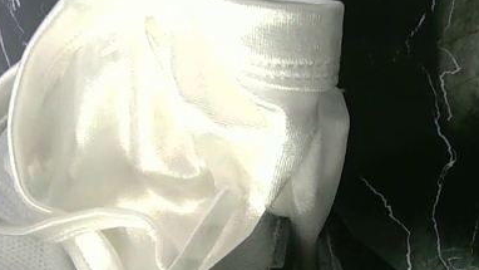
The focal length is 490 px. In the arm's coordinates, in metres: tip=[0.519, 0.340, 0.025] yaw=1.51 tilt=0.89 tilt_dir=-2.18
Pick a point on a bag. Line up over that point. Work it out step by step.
Bag: at (169, 111)
Going straight down, the gripper lands at: (328, 191)
Offset right in the picture ≈ -0.042 m
Offset up in the picture ≈ 0.024 m
Picture right, in the arm's axes = (cos(yaw), sin(yaw)) = (cos(1.51), sin(1.51)) = (0.061, 0.998)
Picture up, in the arm's axes = (-sin(yaw), cos(yaw)) = (-0.998, 0.061)
Move = offset right * picture right + offset up * picture up = -0.042 * (0.061, 0.998) + 0.024 * (-0.998, 0.061) = (-0.027, -0.040) m
New position = tip + move = (0.519, 0.340) + (-0.027, -0.040) = (0.492, 0.300) m
Distance to move = sqrt((-0.027)^2 + (-0.040)^2) = 0.048 m
Already lined up (within 0.02 m)? 0.048 >= 0.02, so no
